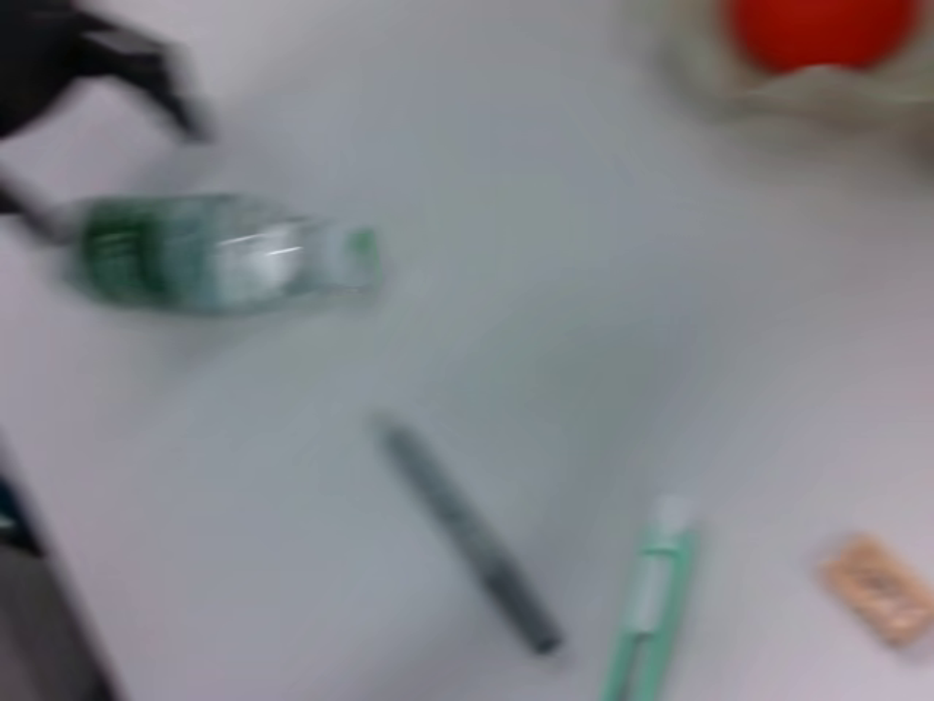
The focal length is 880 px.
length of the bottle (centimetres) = 14.5
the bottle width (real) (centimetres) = 5.7
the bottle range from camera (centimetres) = 42.1
